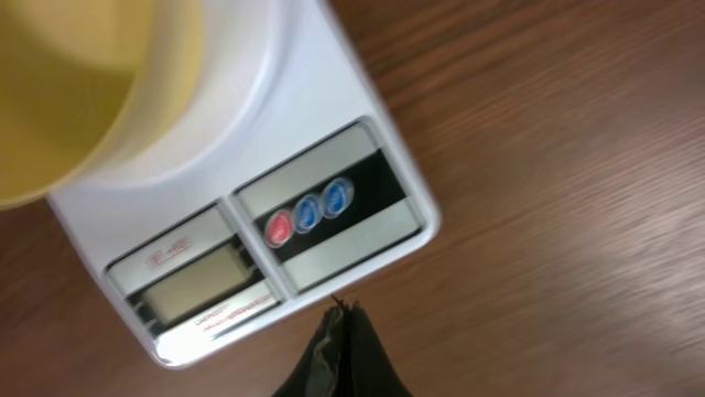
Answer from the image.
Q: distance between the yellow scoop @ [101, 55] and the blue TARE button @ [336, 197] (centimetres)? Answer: Roughly 10.7 cm.
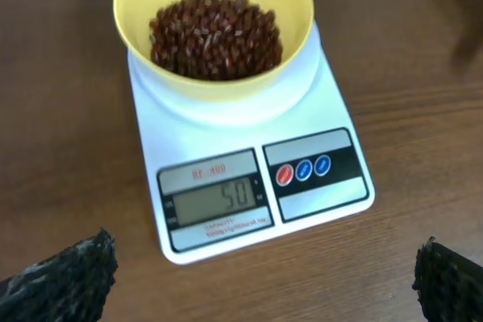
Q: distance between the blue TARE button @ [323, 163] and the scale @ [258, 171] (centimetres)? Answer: Roughly 4.8 cm.
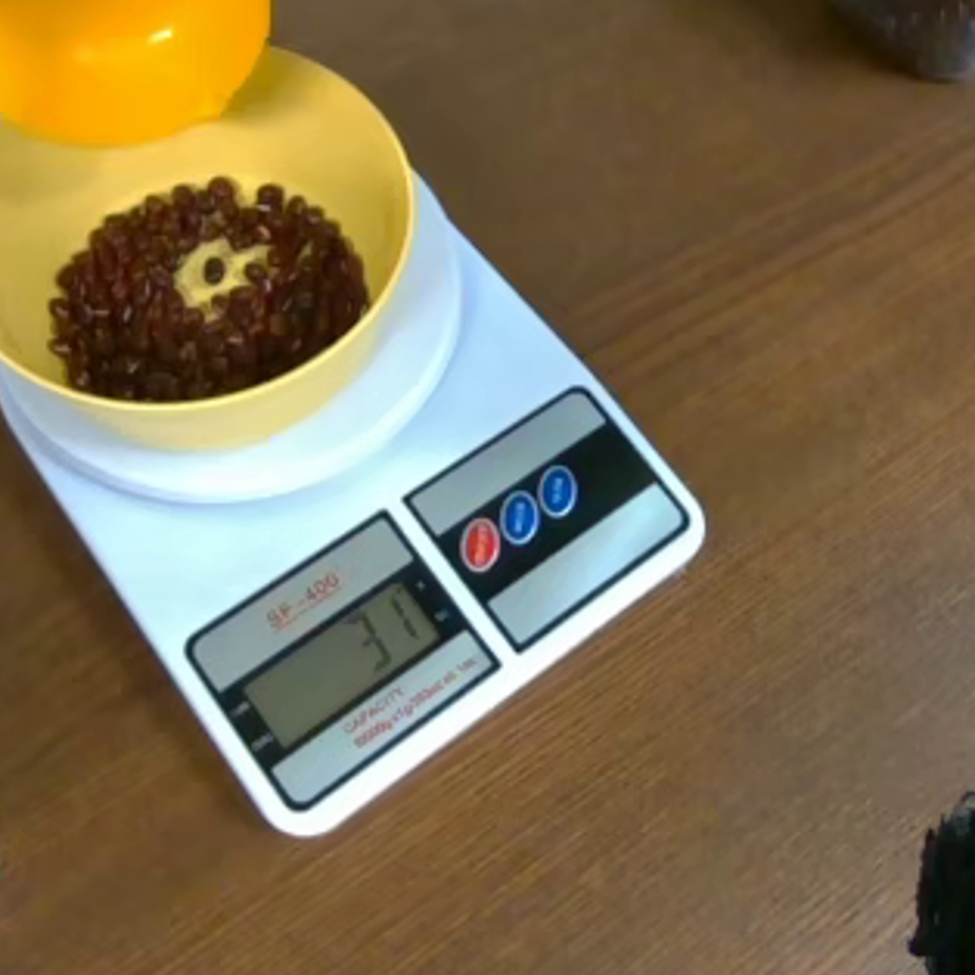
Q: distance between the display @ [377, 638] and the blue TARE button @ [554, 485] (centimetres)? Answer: Roughly 7.0 cm.
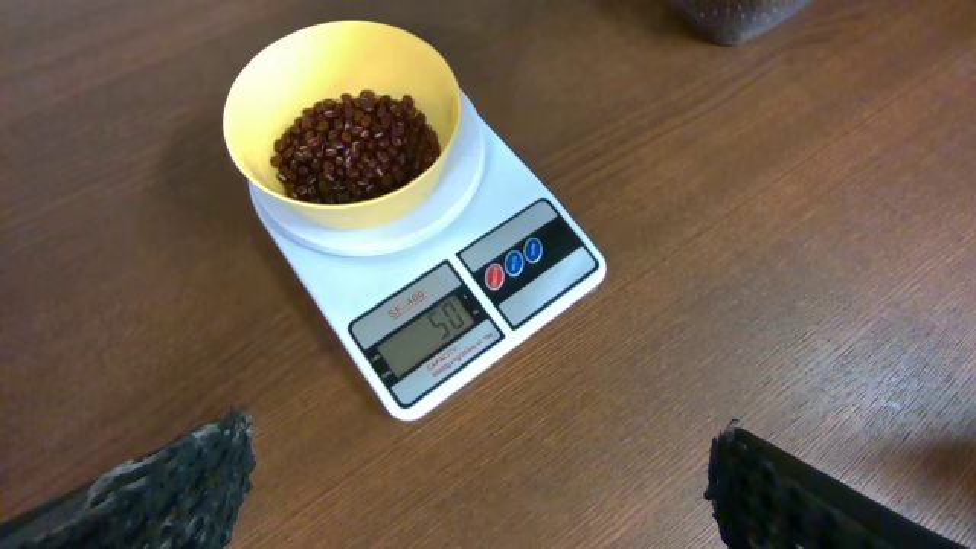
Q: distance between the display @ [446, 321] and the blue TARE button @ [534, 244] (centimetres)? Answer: Roughly 7.0 cm.
